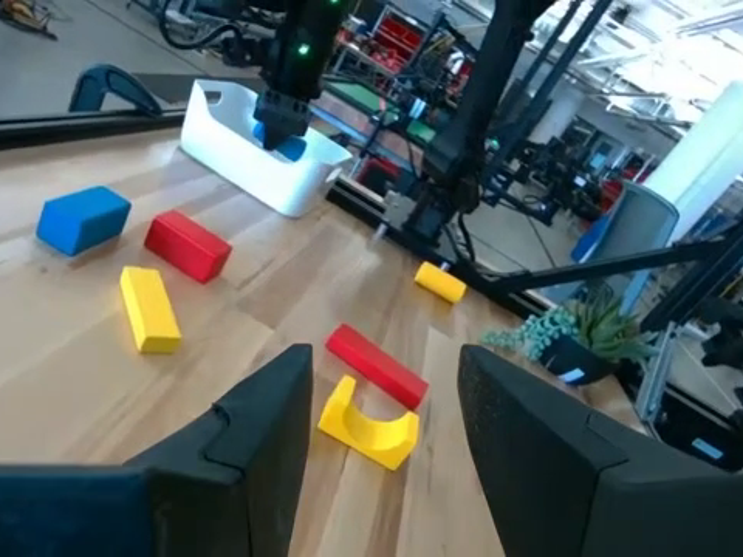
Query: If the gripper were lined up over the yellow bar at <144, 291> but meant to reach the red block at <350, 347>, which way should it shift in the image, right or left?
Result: Right.
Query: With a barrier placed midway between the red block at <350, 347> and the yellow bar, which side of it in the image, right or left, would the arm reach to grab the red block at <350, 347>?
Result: Right.
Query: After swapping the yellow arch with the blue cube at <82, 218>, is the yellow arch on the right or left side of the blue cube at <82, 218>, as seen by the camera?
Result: Left.
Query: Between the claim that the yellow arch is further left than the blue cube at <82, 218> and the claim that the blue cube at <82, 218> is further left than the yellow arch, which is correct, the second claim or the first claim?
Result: The second claim.
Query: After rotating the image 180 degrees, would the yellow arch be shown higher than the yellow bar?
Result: Yes.
